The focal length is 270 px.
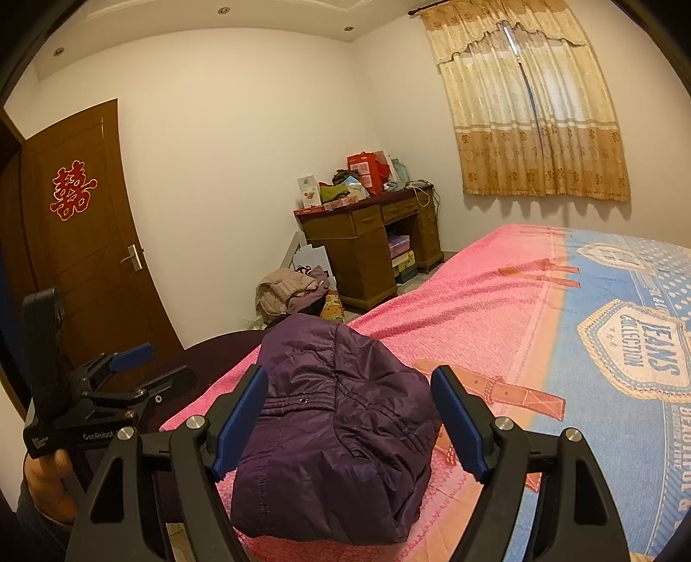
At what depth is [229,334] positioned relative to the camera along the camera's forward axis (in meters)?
0.723

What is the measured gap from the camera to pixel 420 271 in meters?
2.297

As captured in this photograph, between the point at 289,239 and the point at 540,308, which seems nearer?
the point at 540,308

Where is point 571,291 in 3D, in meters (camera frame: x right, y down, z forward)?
(0.545, -0.022, 0.479)

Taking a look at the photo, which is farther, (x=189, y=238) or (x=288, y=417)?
(x=189, y=238)

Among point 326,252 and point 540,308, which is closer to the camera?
point 540,308

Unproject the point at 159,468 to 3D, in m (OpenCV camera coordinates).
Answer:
(-0.068, 0.061, 0.064)

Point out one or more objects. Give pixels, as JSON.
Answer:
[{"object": "brown door", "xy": [87, 242]}]

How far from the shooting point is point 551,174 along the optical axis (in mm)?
1340

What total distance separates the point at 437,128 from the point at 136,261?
2.422m

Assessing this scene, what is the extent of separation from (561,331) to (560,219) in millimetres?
1783

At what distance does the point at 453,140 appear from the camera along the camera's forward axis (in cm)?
182.9

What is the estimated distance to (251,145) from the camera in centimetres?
155.0

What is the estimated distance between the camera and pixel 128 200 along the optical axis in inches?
39.07

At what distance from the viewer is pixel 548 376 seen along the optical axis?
305mm

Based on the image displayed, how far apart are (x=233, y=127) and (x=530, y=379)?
200.5cm

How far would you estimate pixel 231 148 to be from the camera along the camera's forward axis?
1.458m

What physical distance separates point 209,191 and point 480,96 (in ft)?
6.940
